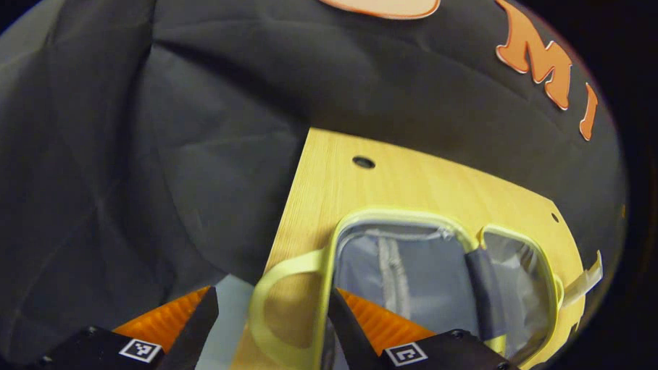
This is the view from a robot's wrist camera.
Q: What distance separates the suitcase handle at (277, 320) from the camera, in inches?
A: Approximately 8.1 in
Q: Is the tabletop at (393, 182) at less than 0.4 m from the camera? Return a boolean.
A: False
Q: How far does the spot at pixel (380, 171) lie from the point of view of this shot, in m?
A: Approximately 0.554 m
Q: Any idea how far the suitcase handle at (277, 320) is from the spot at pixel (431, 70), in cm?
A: Approximately 64.1 cm
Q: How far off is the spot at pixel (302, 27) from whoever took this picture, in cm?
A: Approximately 41.1 cm
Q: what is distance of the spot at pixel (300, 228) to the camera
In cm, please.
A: Approximately 33.9 cm
